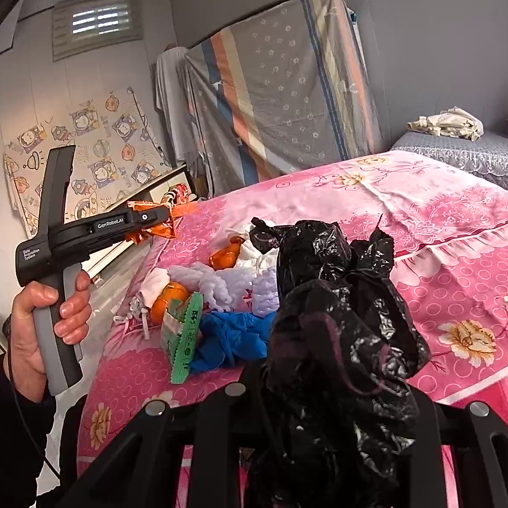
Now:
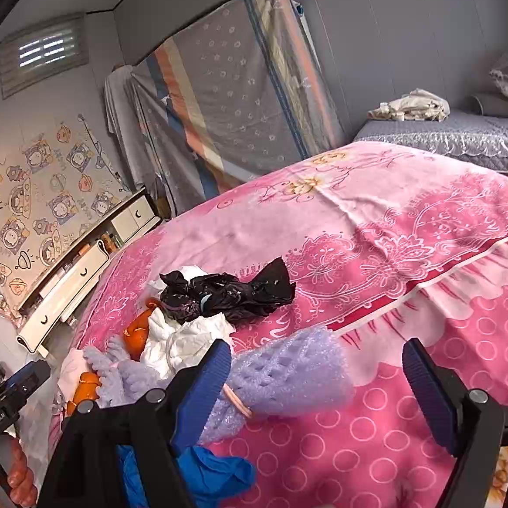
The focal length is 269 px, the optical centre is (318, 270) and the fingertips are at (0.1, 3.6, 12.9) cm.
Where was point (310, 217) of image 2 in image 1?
[356, 201]
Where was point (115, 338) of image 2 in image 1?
[199, 263]
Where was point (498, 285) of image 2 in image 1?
[478, 252]
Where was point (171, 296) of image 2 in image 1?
[259, 233]
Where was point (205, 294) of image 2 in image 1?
[285, 235]
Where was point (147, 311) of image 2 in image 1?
[233, 244]
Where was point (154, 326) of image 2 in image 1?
[246, 250]
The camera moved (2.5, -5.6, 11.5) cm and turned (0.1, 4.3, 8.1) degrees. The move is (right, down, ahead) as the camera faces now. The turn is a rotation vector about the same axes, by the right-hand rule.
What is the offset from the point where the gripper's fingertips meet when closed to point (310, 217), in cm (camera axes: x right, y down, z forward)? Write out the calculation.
Same point in image 1: (356, 201)
Lens distortion: too large to triangulate
Estimated depth ~ 34.2 cm
Right of the camera = (x - centre x) * depth / focal length = (310 - 318) * 34.2 / 269 = -1.0 cm
Down from the camera = (y - centre y) * depth / focal length = (217 - 270) * 34.2 / 269 = -6.7 cm
Offset = (right, down, depth) - fingertips = (-1.0, -6.7, 34.2) - (0.1, 3.6, 12.9) = (-1.1, -10.3, 21.3) cm
Between the fingers? no
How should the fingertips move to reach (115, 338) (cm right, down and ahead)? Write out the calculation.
Same point in image 1: (199, 263)
Lens distortion: too large to triangulate
Estimated depth ~ 21.6 cm
Right of the camera ~ -21.3 cm
Down from the camera ~ 7.2 cm
Offset = (right, down, depth) - fingertips = (-21.3, 7.2, 21.6) - (0.1, 3.6, 12.9) = (-21.4, 3.6, 8.7) cm
Between the fingers? no
